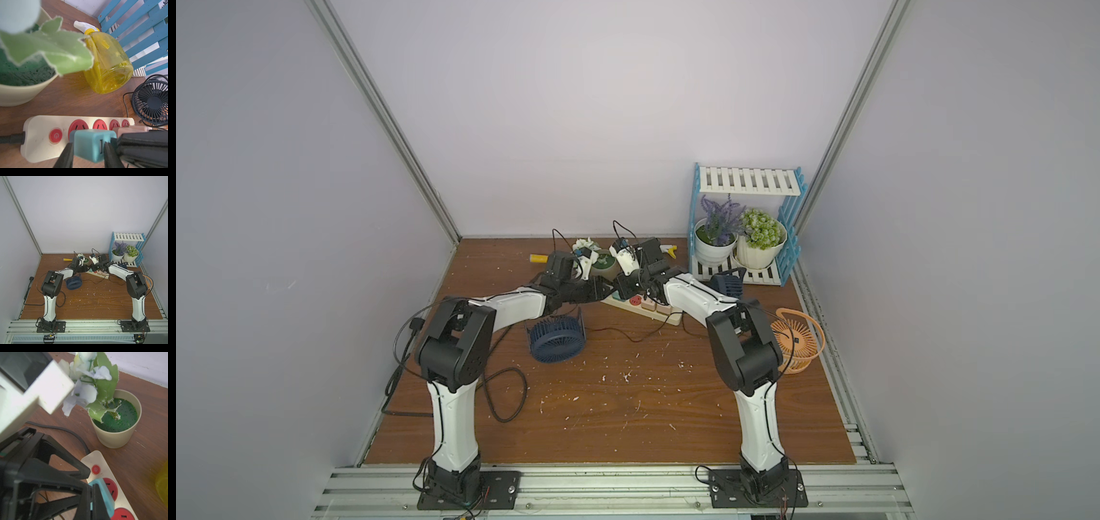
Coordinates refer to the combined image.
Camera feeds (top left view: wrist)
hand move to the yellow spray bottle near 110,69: 4.2 centimetres right / 3.9 centimetres up / 10.7 centimetres forward.
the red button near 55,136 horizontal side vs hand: Left.
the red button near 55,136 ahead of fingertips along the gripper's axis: 2.1 centimetres.
